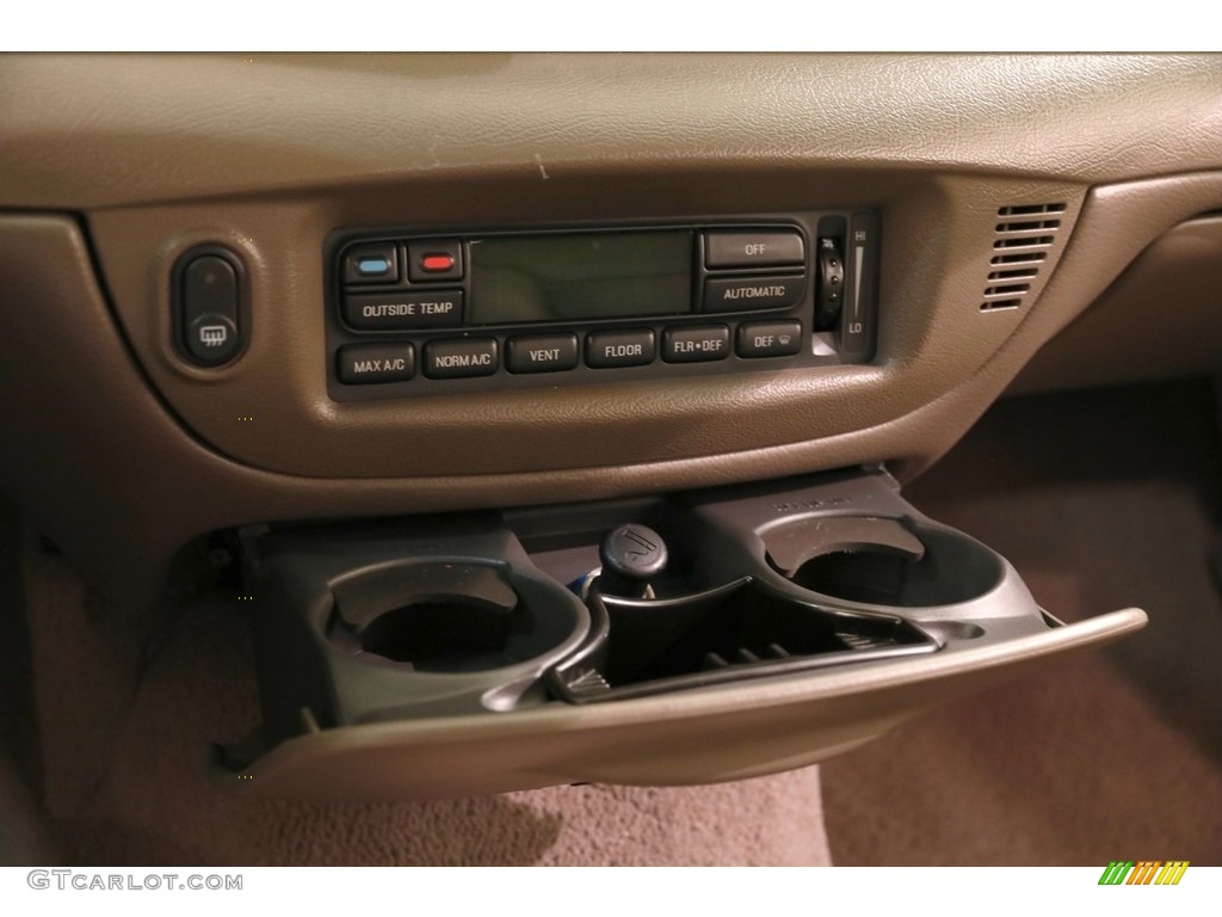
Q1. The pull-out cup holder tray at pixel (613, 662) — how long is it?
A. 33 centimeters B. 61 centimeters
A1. A

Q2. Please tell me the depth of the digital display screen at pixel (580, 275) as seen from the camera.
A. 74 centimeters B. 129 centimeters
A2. A

